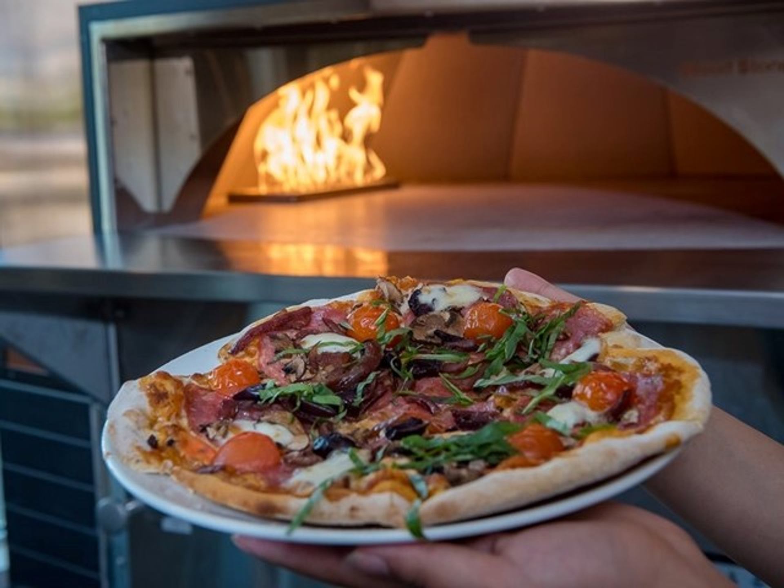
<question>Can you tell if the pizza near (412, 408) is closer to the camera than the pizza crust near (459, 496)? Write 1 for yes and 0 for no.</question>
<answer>0</answer>
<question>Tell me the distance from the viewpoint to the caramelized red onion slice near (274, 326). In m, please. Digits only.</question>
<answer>0.88</answer>
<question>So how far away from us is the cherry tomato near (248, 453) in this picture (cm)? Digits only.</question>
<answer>70</answer>
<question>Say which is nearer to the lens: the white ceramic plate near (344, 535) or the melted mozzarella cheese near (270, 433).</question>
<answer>white ceramic plate</answer>
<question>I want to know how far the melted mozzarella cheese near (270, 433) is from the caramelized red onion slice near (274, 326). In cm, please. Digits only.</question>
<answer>15</answer>
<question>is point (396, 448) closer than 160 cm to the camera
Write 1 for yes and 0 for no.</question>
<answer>1</answer>
